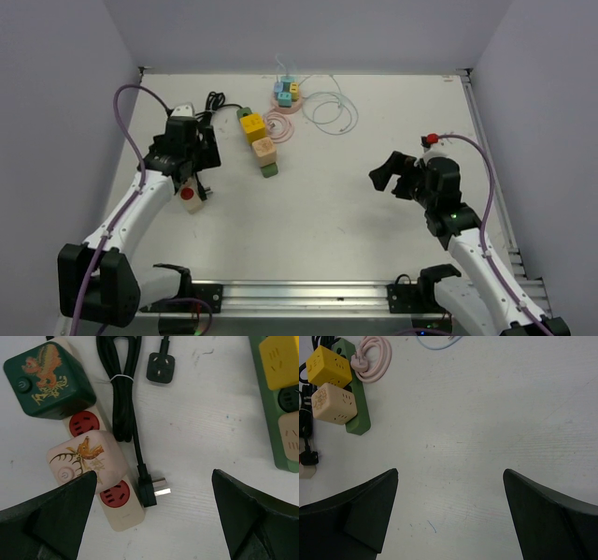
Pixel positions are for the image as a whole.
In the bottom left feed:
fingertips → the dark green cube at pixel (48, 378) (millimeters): 127
